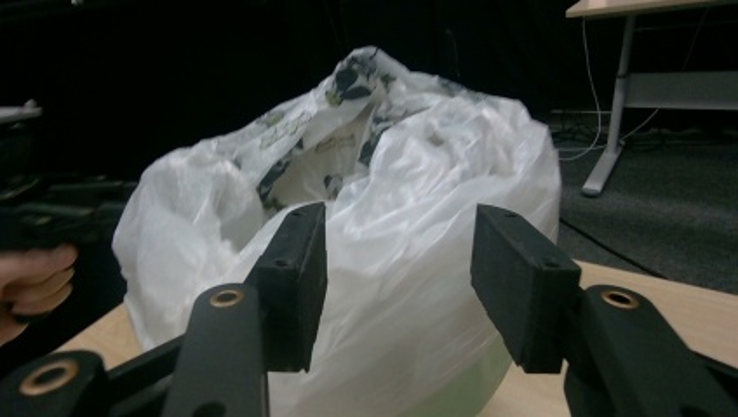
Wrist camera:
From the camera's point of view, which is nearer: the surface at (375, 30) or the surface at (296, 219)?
surface at (296, 219)
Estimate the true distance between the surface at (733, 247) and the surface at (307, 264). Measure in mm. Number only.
1656
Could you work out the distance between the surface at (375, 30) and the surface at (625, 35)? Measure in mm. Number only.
994
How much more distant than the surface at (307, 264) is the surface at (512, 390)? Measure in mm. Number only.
266
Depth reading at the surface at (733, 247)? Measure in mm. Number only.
1218
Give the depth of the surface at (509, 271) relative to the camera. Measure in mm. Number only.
83
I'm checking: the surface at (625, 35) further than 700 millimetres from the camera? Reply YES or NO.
YES
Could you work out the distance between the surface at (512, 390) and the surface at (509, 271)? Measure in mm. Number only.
319
